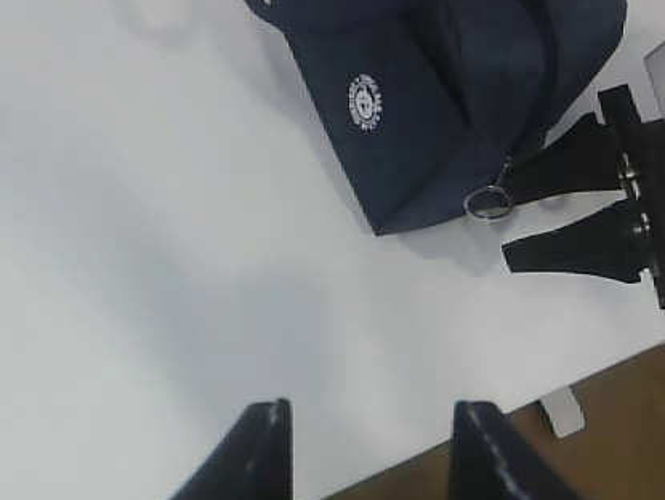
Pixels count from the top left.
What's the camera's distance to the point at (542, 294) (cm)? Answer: Around 54.8 cm.
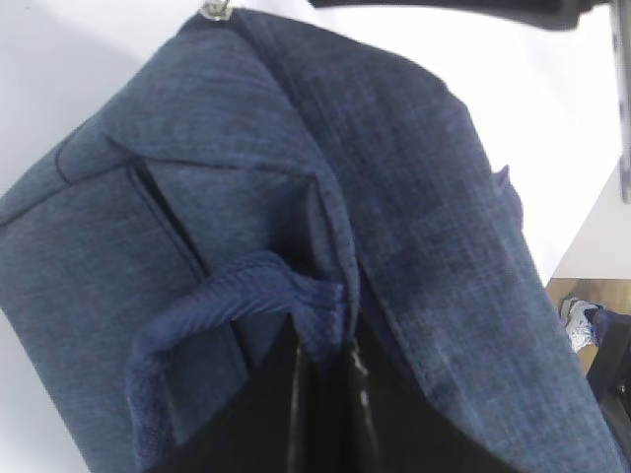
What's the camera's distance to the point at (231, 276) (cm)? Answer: Around 11.5 cm.
